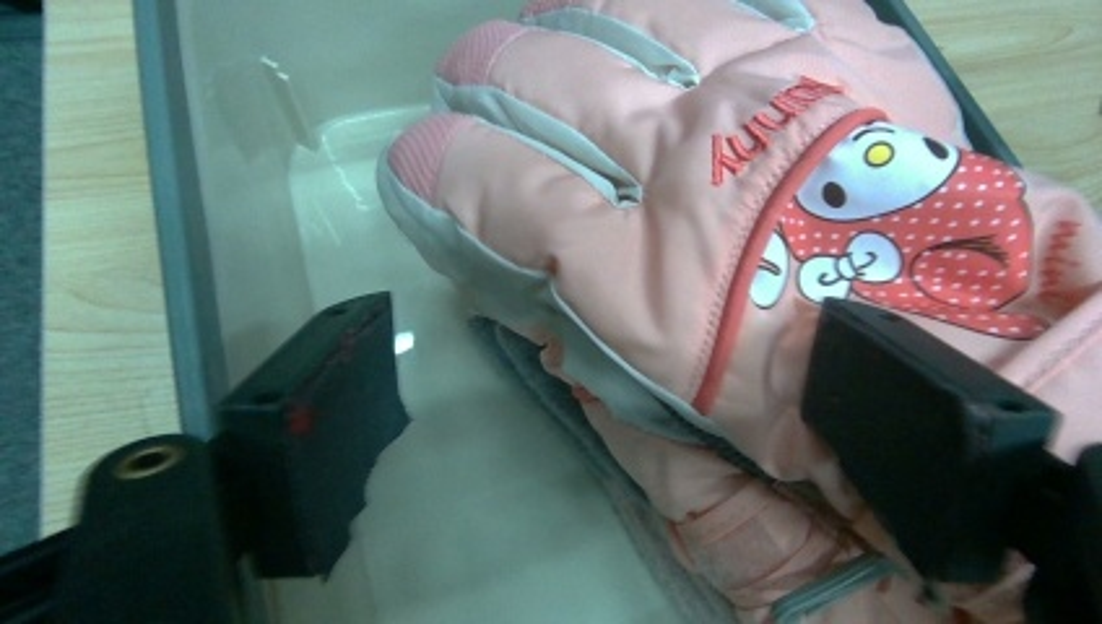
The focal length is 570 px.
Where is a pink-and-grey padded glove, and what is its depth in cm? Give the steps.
Location: (687, 165)
Edge pixels: (578, 389), (939, 80)
Size in the image = sqrt((939 - 578)^2 + (389 - 80)^2) = 475 px
Real size: about 8.7 cm
Distance = focal length * real size / size in the image = 570 * 8.7 / 475 = 10.4 cm
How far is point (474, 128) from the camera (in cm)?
11.5
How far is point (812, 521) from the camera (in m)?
0.10
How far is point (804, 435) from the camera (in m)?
0.09
